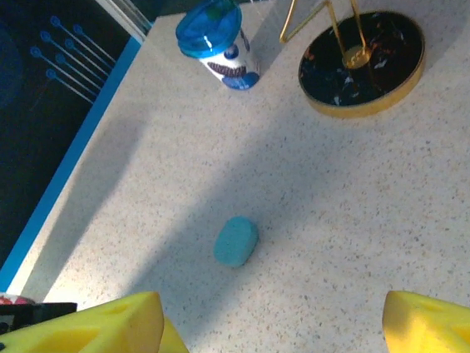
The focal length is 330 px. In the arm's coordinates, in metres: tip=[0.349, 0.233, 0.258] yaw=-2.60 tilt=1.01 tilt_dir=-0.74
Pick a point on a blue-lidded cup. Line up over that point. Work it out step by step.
Blue-lidded cup: at (215, 38)
Spot straight below the gripper: (386, 343)
Gap right in the picture ≈ -0.136 m
Gap up in the picture ≈ 0.352 m
Picture right, in the arm's axes = (cos(yaw), sin(yaw)) = (cos(-2.60), sin(-2.60)) = (-0.857, -0.516)
Picture up, in the arm's axes = (-sin(yaw), cos(yaw)) = (0.516, -0.857)
Move = gap right × picture right + gap up × picture up = -0.136 × (-0.857, -0.516) + 0.352 × (0.516, -0.857) = (0.298, -0.231) m
Target = tip + move = (0.349, 0.233) + (0.298, -0.231) = (0.647, 0.002) m
Length of the move = √(0.298² + (-0.231)²) = 0.377 m
Lined up to begin with (within 0.02 m)? 0.377 ≥ 0.02, so no
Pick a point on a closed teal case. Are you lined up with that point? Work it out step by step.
Closed teal case: at (235, 241)
Spot straight below the gripper: (386, 343)
Gap right in the picture ≈ -0.142 m
Gap up in the picture ≈ 0.109 m
Picture right, in the arm's axes = (cos(yaw), sin(yaw)) = (cos(-2.60), sin(-2.60)) = (-0.857, -0.516)
Picture up, in the arm's axes = (-sin(yaw), cos(yaw)) = (0.516, -0.857)
Move = gap right × picture right + gap up × picture up = -0.142 × (-0.857, -0.516) + 0.109 × (0.516, -0.857) = (0.178, -0.020) m
Target = tip + move = (0.349, 0.233) + (0.178, -0.020) = (0.527, 0.213) m
Length of the move = √(0.178² + (-0.020)²) = 0.179 m
Lined up (within 0.02 m)? 0.179 ≥ 0.02, so no
